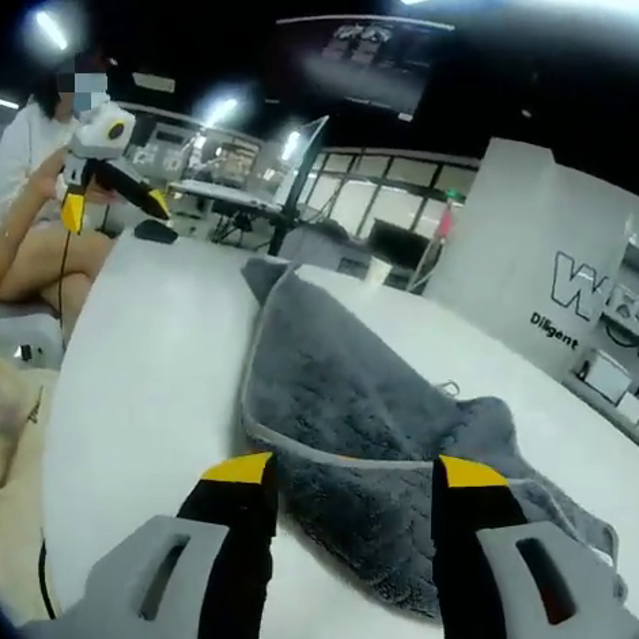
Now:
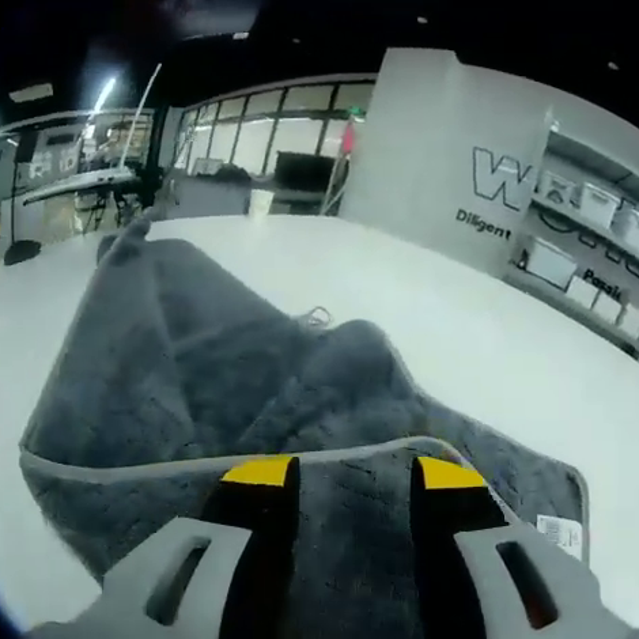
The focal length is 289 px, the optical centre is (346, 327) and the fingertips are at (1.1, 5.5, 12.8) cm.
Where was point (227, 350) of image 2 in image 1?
[395, 394]
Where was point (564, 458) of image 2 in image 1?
[601, 521]
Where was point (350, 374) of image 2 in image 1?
[489, 434]
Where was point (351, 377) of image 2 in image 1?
[488, 436]
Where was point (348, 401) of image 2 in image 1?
[484, 451]
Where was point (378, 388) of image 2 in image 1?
[498, 447]
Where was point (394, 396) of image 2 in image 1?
[506, 454]
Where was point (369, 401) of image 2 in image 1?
[494, 454]
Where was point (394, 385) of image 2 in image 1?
[507, 448]
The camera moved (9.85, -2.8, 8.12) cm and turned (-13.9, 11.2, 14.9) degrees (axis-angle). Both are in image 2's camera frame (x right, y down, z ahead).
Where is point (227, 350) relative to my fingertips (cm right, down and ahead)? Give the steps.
Match in image 1: (395, 394)
Lens distortion: too large to triangulate
Depth by eye ~ 22.4 cm
Right of the camera ~ -9.8 cm
Down from the camera ~ 1.9 cm
Offset = (right, down, depth) - fingertips = (-9.8, 1.9, 22.4) - (1.1, 5.5, 12.8) = (-10.9, -3.6, 9.6) cm
Between the fingers? no
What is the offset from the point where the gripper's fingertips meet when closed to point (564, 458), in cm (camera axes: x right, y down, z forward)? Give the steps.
Match in image 1: (601, 521)
Lens distortion: too large to triangulate
Depth by eye ~ 19.3 cm
Right of the camera ~ 20.7 cm
Down from the camera ~ 12.4 cm
Offset = (right, down, depth) - fingertips = (20.7, 12.4, 19.3) - (1.1, 5.5, 12.8) = (19.6, 6.9, 6.5) cm
Between the fingers? no
